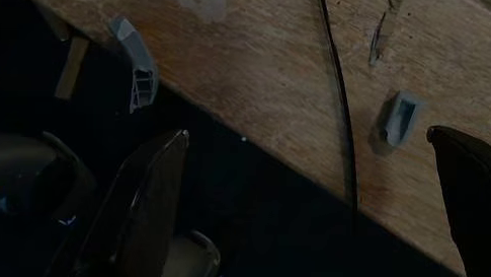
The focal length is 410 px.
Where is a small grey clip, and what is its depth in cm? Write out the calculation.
Position in the image: (403, 114)
Edges: (390, 144), (411, 94)
Span in the image = sqrt((411 - 390)^2 + (144 - 94)^2) = 54 px
Real span ≈ 1.9 cm
Distance = focal length * real span / span in the image = 410 * 1.9 / 54 = 14.4 cm
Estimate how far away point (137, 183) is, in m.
0.08
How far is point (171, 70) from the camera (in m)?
0.16
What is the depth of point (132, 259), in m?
0.07
